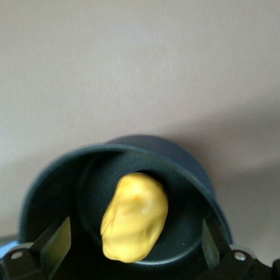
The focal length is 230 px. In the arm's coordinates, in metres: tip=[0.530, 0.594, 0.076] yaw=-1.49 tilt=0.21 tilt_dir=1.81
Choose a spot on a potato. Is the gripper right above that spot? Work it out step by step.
Potato: at (135, 217)
Going straight down, the gripper lands at: (147, 207)
Gap right in the picture: about -0.010 m
Gap up in the picture: about -0.007 m
Picture right, in the arm's axes = (cos(yaw), sin(yaw)) = (cos(-1.49), sin(-1.49)) = (0.081, -0.997)
Picture up, in the arm's axes = (-sin(yaw), cos(yaw)) = (0.997, 0.081)
Move = gap right * picture right + gap up * picture up = -0.010 * (0.081, -0.997) + (-0.007) * (0.997, 0.081) = (-0.008, 0.009) m
Target = tip + move = (0.530, 0.594) + (-0.008, 0.009) = (0.522, 0.603) m
Length of the move = sqrt((-0.008)^2 + 0.009^2) = 0.012 m
Lined up (within 0.02 m)? 0.012 < 0.02, so yes
